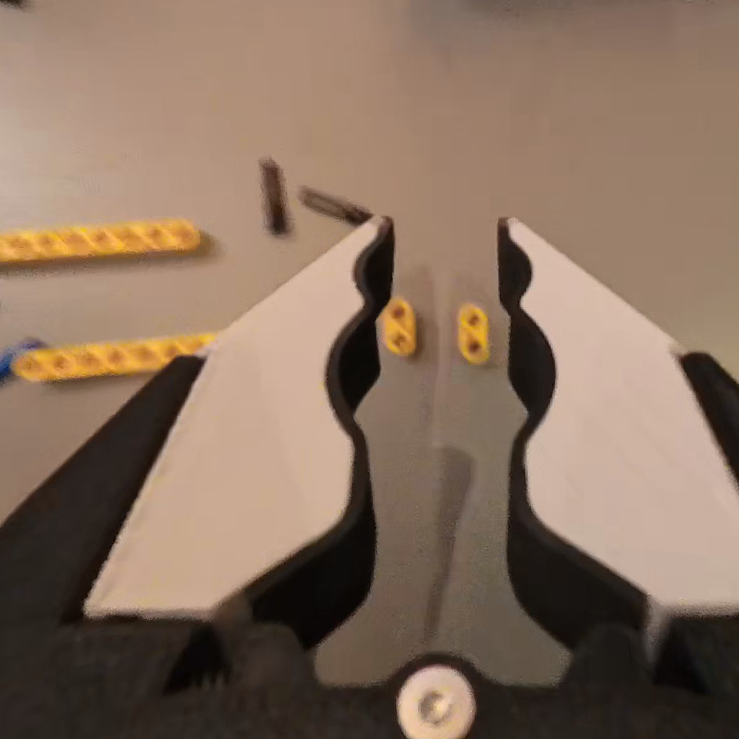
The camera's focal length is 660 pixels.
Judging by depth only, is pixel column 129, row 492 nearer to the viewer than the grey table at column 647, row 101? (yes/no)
Yes.
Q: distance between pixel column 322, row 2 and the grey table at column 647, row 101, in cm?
11.2 cm.
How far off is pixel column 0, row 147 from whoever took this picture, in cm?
21.9 cm.
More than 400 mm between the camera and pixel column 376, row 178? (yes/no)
No.
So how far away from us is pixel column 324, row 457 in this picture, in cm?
8.2 cm.
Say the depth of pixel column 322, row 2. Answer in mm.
209 mm.
